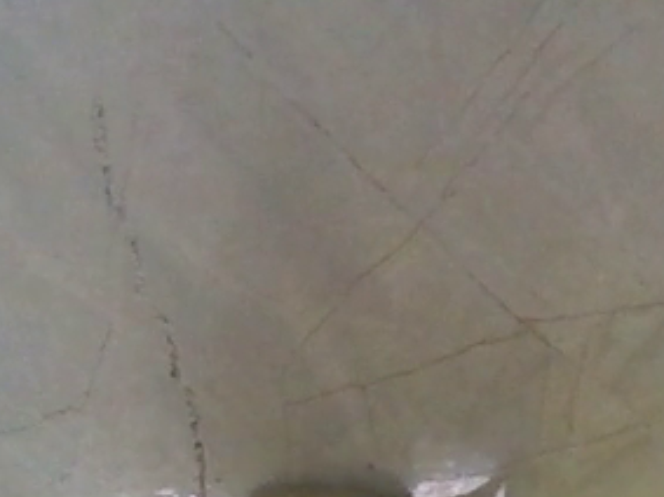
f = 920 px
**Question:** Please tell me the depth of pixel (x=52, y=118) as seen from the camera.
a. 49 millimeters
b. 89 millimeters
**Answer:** b

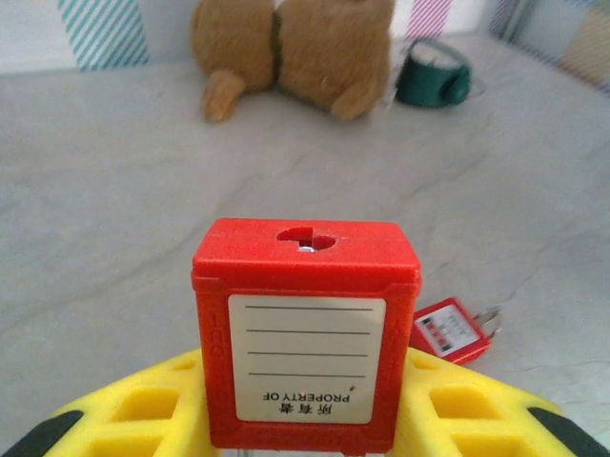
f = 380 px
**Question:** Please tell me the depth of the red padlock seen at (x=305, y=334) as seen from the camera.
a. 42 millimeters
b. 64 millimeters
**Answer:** b

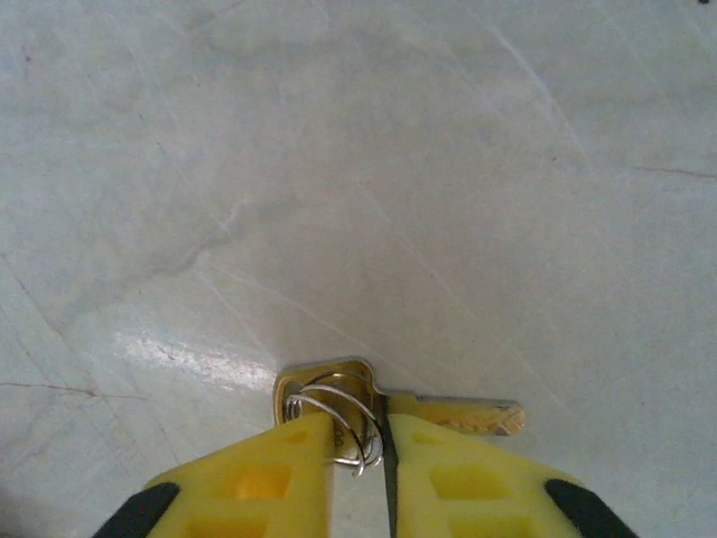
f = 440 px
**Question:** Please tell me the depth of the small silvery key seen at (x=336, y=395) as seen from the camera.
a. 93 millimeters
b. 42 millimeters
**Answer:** a

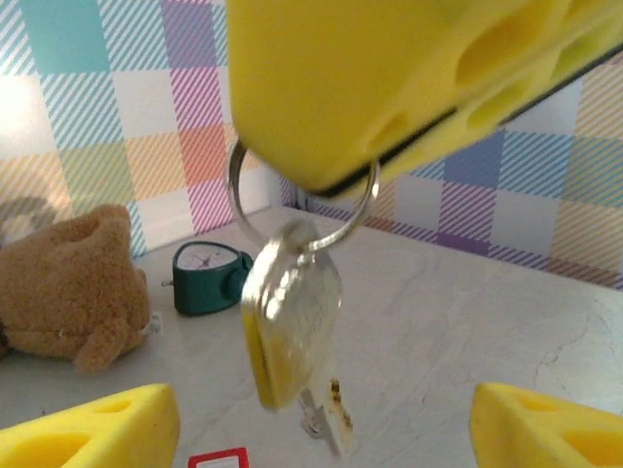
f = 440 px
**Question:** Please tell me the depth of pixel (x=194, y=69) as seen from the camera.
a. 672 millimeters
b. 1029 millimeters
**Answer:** a

